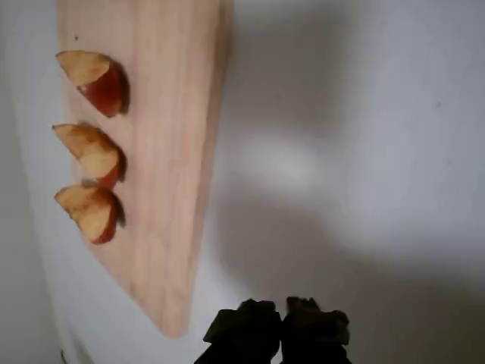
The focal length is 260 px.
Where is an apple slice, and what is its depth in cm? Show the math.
Pixel: (89, 205)
Edges: (74, 185), (114, 234)
Apparent size = √((114 − 74)² + (234 − 185)²) = 63 px
Actual size ≈ 3.8 cm
Depth = focal length × actual size ÷ apparent size = 260 × 3.8 ÷ 63 = 15.7 cm
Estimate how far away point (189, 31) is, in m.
0.091
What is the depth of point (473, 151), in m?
0.061
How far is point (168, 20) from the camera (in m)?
0.095
